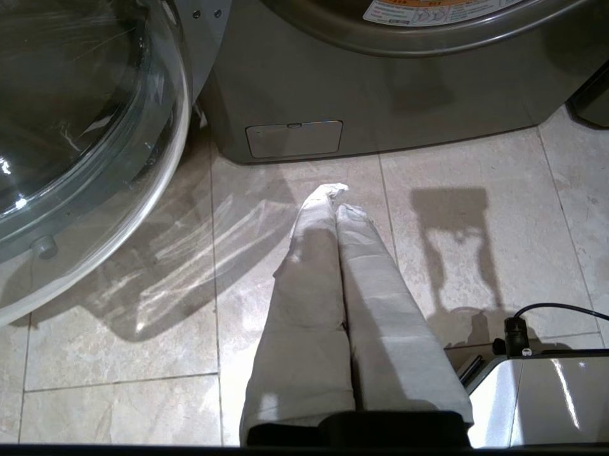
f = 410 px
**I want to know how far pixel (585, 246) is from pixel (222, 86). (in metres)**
0.701 m

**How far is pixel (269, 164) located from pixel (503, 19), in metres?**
0.456 m

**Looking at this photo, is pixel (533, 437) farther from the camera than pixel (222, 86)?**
no

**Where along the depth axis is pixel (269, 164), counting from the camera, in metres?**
0.815 m

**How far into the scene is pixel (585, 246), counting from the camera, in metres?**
0.764 m

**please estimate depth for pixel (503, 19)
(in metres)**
0.527 m

